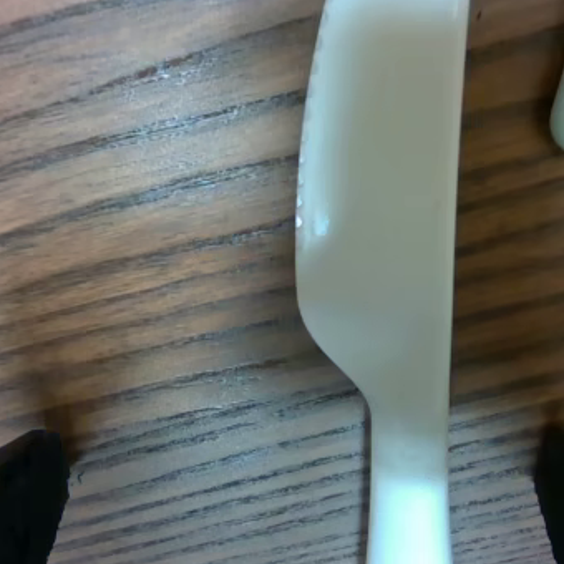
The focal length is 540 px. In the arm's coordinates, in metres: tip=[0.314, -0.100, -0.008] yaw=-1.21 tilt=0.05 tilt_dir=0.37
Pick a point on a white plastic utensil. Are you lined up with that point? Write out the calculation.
White plastic utensil: pixel (382, 128)
Spot straight below the gripper: (292, 453)
Error right in the image ~ 0.012 m
Error up in the image ~ 0.057 m
Image right, in the arm's axes = (cos(yaw), sin(yaw)) = (cos(-1.21), sin(-1.21)) = (0.353, -0.936)
Image up, in the arm's axes = (-sin(yaw), cos(yaw)) = (0.936, 0.353)
Move = error right * image right + error up * image up = 0.012 * (0.353, -0.936) + 0.057 * (0.936, 0.353) = (0.058, 0.009) m
Target = tip + move = (0.314, -0.100) + (0.058, 0.009) = (0.372, -0.091) m
Distance to move = sqrt(0.058**2 + 0.009**2) = 0.059 m
Lined up (within 0.02 m)? 0.059 >= 0.02, so no
